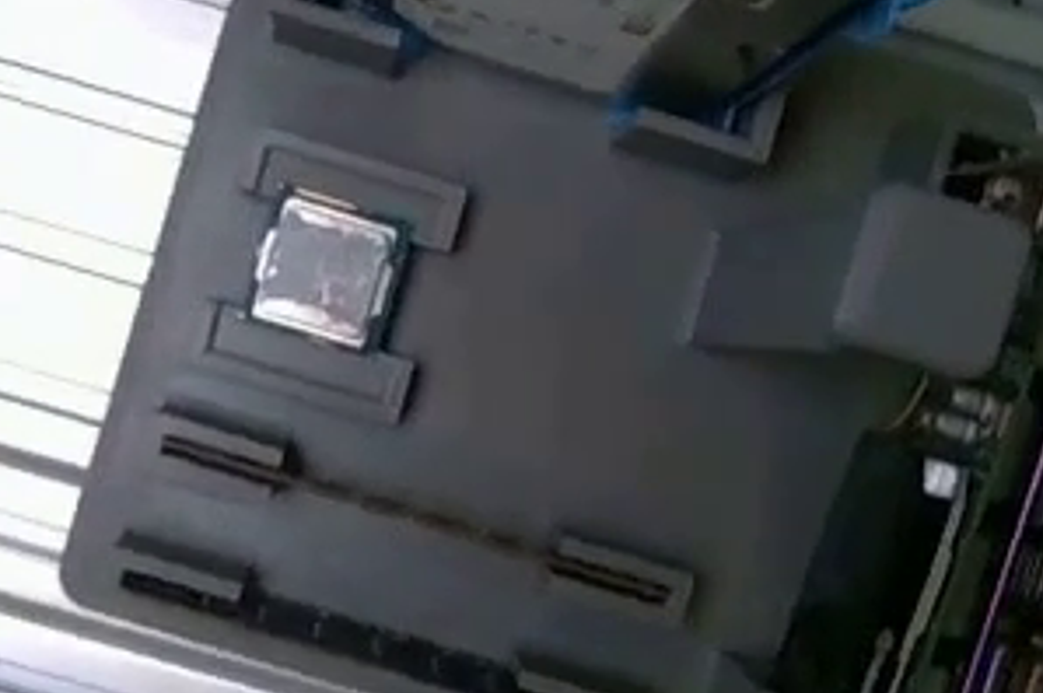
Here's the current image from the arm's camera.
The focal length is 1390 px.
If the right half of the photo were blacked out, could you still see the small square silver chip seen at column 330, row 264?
yes
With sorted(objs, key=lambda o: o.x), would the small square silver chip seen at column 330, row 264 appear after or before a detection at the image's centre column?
before
